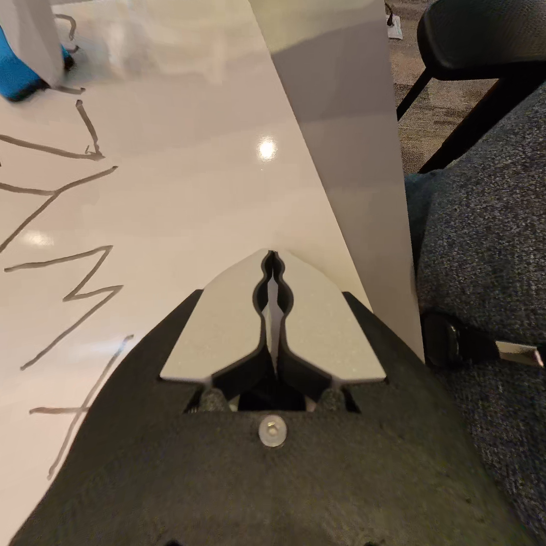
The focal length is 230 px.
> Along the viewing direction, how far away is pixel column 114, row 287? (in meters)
0.13 meters
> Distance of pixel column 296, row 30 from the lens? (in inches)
7 inches
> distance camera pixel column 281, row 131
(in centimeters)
16 centimeters
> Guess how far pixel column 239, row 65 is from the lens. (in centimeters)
17 centimeters
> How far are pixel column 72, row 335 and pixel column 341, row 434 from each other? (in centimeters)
15 centimeters
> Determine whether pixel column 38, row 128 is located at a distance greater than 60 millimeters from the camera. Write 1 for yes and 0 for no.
1
